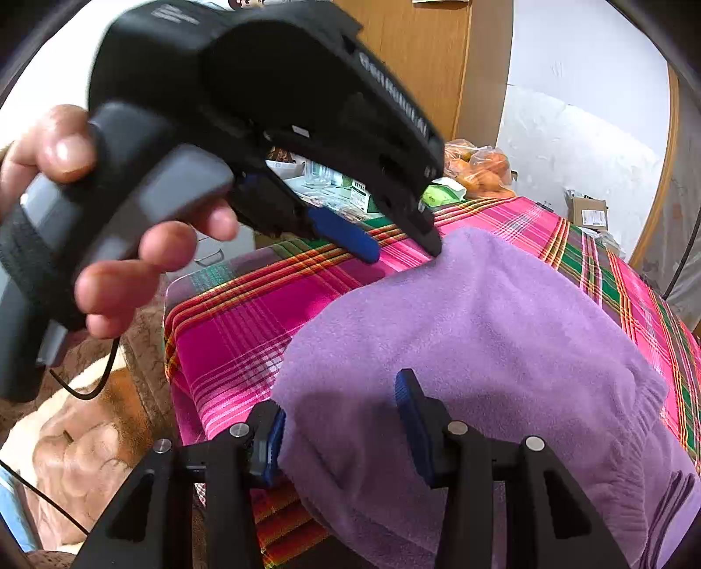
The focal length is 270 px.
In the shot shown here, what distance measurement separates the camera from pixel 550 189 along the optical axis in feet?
3.38

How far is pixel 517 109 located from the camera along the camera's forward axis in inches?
36.89

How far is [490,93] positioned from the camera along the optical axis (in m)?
0.83

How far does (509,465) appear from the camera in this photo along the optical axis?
0.06 metres

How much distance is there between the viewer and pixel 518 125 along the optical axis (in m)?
0.99

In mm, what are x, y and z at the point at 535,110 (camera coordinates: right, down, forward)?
(982, -1005, 865)

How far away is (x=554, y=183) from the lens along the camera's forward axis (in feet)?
3.27

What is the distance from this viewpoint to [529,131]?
95.7 centimetres

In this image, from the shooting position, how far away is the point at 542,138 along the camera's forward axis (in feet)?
3.04

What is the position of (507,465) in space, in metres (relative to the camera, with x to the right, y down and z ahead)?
(0.046, 0.047, 0.058)

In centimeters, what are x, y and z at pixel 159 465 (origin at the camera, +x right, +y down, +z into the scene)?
(-5.5, 4.7, 5.4)

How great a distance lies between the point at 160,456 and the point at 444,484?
0.269ft

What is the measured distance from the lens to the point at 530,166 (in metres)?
1.06
